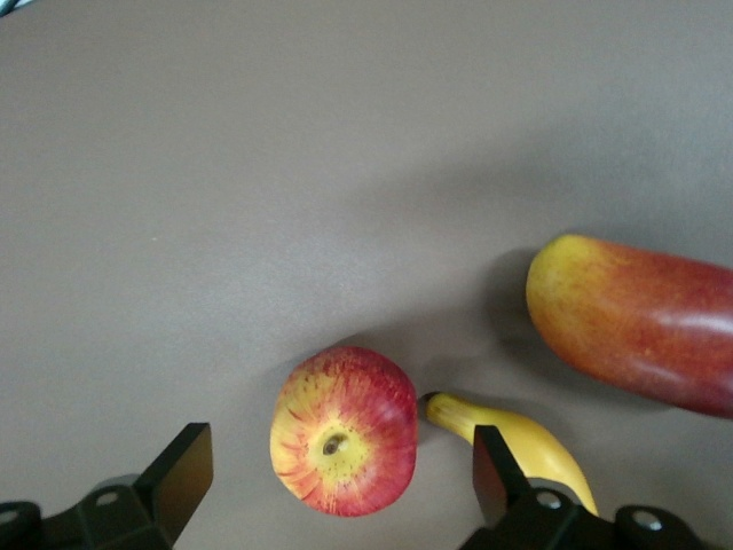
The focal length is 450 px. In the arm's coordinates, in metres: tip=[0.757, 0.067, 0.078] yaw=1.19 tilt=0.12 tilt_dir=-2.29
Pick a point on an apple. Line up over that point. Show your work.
Apple: at (345, 418)
Going straight down, the gripper lands at: (350, 426)
Gap right in the picture ≈ -0.002 m
Gap up in the picture ≈ 0.003 m
Picture right, in the arm's axes = (cos(yaw), sin(yaw)) = (cos(1.19), sin(1.19)) = (0.372, 0.928)
Picture up, in the arm's axes = (-sin(yaw), cos(yaw)) = (-0.928, 0.372)
Move = gap right × picture right + gap up × picture up = -0.002 × (0.372, 0.928) + 0.003 × (-0.928, 0.372) = (-0.004, -0.001) m
New position = tip + move = (0.757, 0.067) + (-0.004, -0.001) = (0.753, 0.066) m
Length of the move = √((-0.004)² + (-0.001)²) = 0.004 m
Lined up before moving (within 0.02 m)? 0.004 < 0.02, so yes
